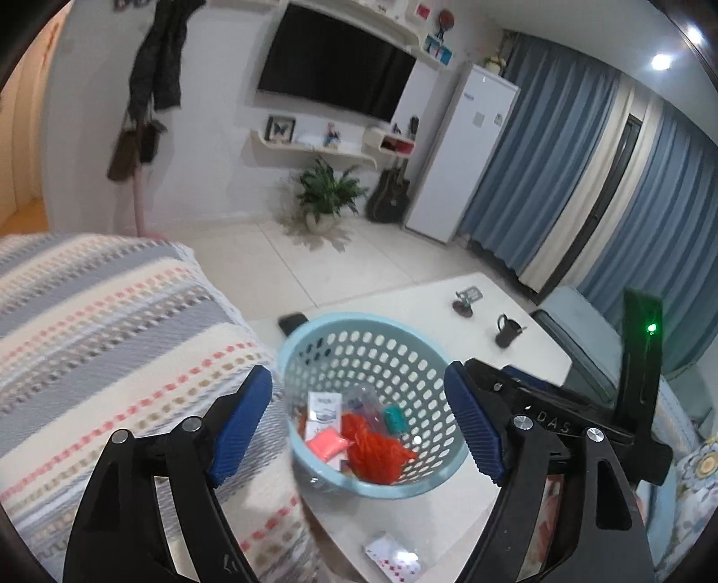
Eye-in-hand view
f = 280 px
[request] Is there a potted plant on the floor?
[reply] Yes, a leafy potted plant stands on the floor near the wall.
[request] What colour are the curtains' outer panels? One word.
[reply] Blue
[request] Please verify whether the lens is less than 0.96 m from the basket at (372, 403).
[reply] yes
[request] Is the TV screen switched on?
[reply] No, it's dark.
